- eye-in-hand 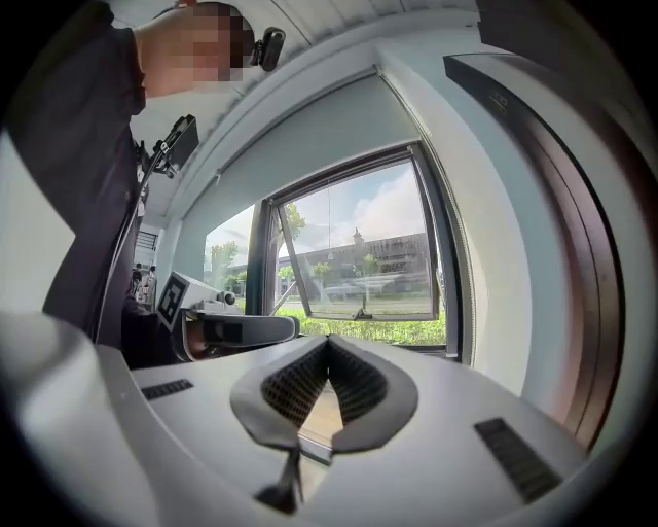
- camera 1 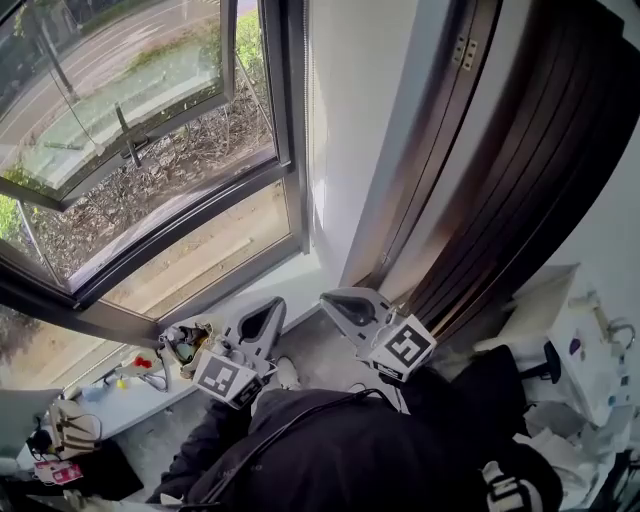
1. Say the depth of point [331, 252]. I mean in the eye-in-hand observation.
Around 86 centimeters.
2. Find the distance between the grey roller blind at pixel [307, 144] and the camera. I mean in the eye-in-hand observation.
Somewhere near 73 centimeters.
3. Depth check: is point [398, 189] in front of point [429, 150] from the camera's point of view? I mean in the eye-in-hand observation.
Nope
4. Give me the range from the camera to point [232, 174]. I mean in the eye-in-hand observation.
Approximately 118 centimeters.
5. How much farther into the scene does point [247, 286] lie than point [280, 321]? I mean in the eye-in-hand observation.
By about 64 centimeters.
